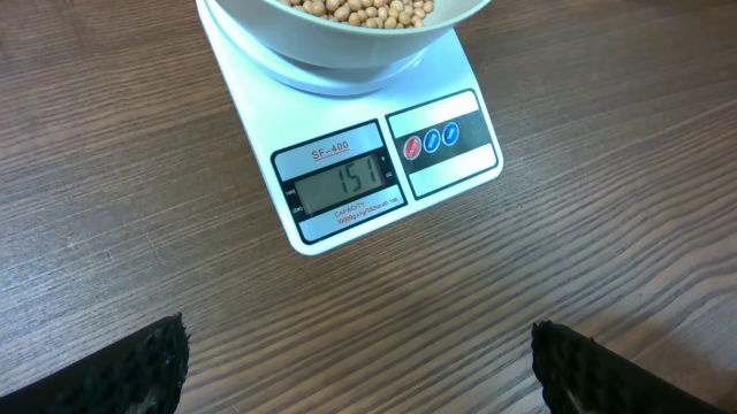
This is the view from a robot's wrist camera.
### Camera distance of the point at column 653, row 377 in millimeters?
66

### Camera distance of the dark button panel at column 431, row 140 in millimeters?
235

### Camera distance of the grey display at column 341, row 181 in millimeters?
217

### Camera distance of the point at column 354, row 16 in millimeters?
189

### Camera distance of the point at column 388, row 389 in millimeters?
223

